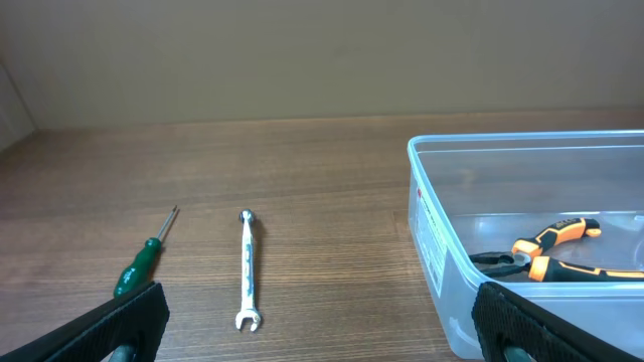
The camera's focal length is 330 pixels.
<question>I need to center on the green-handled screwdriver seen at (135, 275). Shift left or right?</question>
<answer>Left</answer>
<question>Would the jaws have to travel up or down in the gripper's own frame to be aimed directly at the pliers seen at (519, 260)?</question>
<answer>Down</answer>
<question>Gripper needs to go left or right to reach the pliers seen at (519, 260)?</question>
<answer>Right</answer>
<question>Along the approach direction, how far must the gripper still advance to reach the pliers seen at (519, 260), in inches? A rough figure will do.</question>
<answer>~6 in</answer>
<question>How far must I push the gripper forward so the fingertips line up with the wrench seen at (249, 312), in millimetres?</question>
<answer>~124 mm</answer>
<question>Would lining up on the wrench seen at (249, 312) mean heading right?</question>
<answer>No</answer>
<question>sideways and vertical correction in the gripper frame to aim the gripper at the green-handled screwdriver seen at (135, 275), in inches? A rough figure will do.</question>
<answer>Left 7 in and down 5 in</answer>
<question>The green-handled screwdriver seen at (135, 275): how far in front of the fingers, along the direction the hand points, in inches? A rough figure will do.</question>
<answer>~6 in</answer>
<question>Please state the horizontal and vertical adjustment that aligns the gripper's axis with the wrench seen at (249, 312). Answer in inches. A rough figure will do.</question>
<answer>Left 2 in and down 6 in</answer>
